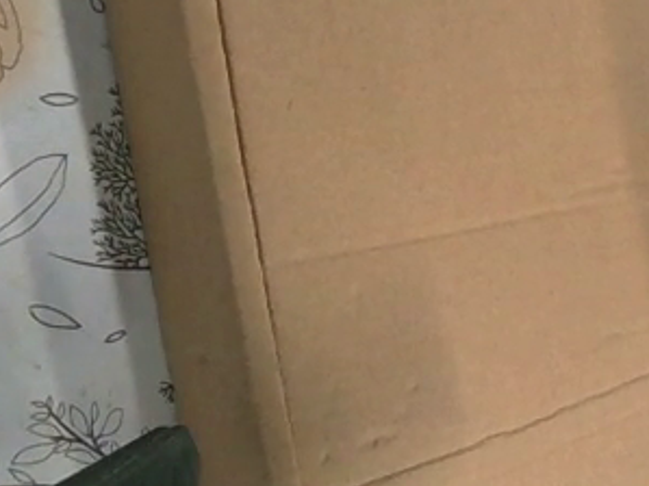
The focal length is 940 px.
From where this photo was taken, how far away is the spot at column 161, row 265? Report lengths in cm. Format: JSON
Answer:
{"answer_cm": 17.3}
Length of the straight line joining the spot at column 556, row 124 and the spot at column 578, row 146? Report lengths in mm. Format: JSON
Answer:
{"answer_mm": 8}
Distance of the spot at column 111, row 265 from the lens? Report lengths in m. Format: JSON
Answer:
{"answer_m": 0.176}
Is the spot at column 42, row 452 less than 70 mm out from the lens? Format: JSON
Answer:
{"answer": false}
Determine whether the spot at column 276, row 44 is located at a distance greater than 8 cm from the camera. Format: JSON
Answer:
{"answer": true}
